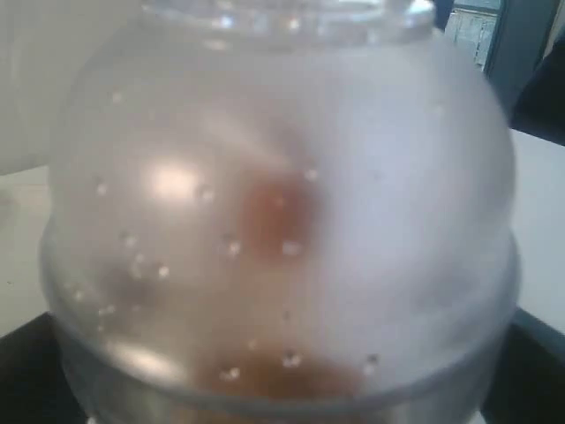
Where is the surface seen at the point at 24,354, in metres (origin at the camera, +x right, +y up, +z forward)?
(-0.048, -0.030, 0.082)

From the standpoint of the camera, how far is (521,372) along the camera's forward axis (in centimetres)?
9.0

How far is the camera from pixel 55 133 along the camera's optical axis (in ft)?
1.440

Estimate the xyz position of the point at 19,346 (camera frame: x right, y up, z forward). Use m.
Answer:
(-0.050, -0.030, 0.084)

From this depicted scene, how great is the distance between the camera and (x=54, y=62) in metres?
0.409

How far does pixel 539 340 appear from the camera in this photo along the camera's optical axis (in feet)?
0.289

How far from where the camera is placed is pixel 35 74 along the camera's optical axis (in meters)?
0.402

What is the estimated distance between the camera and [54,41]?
402mm

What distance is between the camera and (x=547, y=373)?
81 millimetres

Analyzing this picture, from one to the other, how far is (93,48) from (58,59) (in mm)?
37

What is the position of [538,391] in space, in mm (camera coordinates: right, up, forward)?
(49, -38, 84)

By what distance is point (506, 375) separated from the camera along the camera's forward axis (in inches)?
3.76

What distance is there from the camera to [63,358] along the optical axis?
9.3 centimetres
